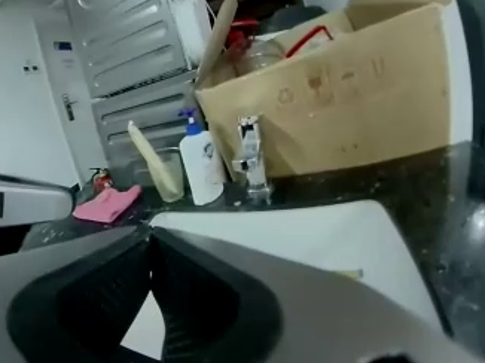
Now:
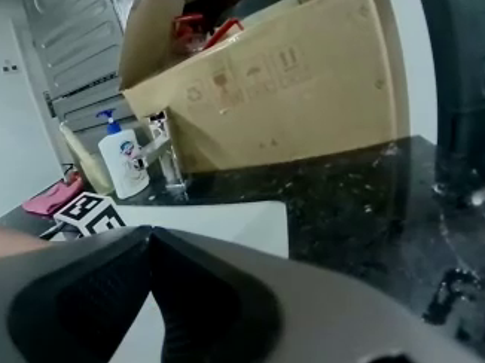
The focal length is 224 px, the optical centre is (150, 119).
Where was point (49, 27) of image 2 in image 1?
[93, 25]
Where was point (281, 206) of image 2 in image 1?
[377, 204]
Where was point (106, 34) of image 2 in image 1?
[158, 35]
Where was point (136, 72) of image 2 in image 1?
[204, 72]
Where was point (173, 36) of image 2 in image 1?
[226, 40]
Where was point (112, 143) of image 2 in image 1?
[193, 145]
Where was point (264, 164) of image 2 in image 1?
[342, 168]
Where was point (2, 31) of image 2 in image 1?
[23, 31]
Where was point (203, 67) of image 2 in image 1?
[298, 70]
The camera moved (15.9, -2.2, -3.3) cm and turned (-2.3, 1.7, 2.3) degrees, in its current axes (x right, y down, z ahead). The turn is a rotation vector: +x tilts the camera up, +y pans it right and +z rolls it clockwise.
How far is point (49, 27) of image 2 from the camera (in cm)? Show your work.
Same point in image 1: (93, 25)
Lens distortion: too large to triangulate
Estimated depth ≈ 89.4 cm
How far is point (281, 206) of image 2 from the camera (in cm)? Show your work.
Same point in image 1: (377, 204)
Lens distortion: too large to triangulate
Estimated depth ≈ 30.5 cm
